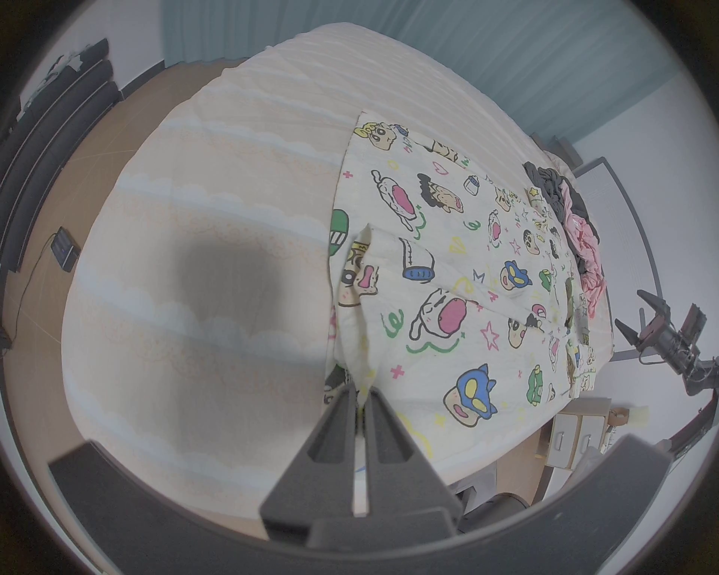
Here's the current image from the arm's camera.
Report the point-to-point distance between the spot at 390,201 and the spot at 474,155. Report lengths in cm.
24.7 cm
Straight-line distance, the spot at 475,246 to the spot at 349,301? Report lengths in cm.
14.7 cm
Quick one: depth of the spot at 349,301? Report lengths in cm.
10.2 cm
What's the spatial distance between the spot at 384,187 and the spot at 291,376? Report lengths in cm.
15.3 cm
